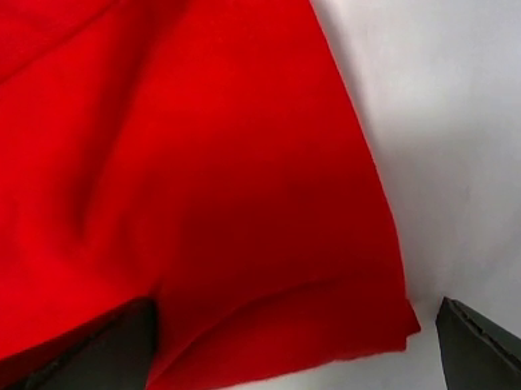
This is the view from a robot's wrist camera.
<question>Is the red cloth at pixel (x=124, y=124) on the gripper's right or left side? Answer in a sentence.</question>
<answer>It's left for the red cloth at pixel (x=124, y=124).</answer>
<question>Project the fingertip-to-red cloth at pixel (x=124, y=124) vector onto the approach axis: how long is it in centimeters? Roughly is fine. Tell me briefly.</question>
<answer>2 cm along the approach axis.</answer>
